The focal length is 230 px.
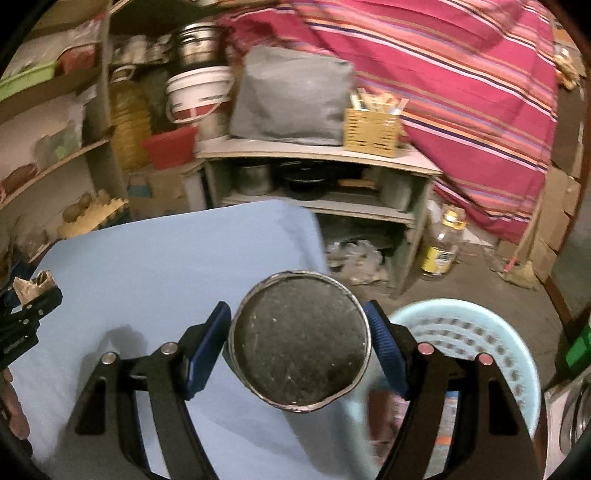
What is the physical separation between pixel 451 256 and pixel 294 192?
0.756 meters

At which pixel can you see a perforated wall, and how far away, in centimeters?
(480, 332), 21.3 centimeters

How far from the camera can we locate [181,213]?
0.683 metres

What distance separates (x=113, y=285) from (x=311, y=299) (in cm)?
36.4

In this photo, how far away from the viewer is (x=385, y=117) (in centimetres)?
53.4

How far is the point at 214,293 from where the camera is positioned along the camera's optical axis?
280mm

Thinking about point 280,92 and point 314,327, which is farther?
point 280,92

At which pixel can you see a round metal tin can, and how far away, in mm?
(299,341), 80 mm

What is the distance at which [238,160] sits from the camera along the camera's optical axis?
2.698 ft

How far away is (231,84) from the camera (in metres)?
0.782

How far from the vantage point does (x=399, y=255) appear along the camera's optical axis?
0.846m

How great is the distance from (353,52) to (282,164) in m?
0.579

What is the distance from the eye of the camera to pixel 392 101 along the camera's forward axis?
2.173ft

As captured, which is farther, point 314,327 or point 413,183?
point 413,183

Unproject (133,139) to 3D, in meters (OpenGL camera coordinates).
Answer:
(-0.695, 0.439, -0.709)

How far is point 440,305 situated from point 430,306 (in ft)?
0.057

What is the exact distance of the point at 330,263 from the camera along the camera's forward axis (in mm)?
944

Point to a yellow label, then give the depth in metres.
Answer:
(436, 261), 0.869 metres

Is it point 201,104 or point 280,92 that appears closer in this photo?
point 280,92

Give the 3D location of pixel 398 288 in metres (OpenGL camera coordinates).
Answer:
(0.412, -0.187, -0.836)
